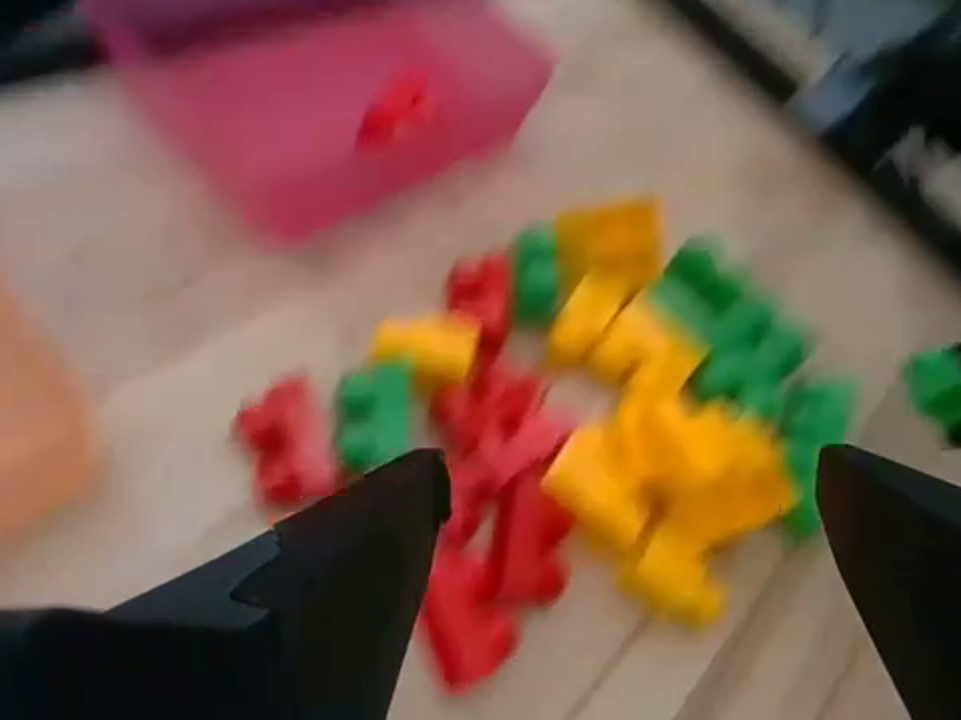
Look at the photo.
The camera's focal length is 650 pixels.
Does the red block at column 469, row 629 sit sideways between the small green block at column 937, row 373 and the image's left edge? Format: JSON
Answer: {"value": "yes"}
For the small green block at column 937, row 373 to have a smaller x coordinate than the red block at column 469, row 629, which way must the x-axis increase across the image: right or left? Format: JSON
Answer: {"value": "left"}
